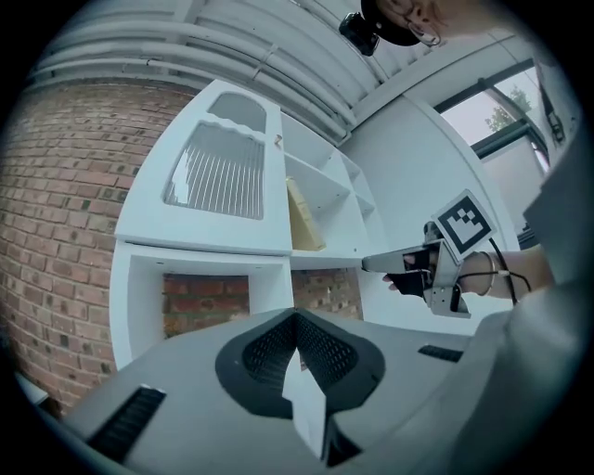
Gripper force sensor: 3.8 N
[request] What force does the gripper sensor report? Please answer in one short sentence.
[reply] The gripper force sensor reports 3.8 N.
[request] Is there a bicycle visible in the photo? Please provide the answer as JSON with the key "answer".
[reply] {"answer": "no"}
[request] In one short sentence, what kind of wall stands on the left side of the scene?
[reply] A brick wall stands on the left side of the scene.
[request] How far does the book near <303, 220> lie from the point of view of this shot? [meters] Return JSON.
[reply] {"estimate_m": 0.365}
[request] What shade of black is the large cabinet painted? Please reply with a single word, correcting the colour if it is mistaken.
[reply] White
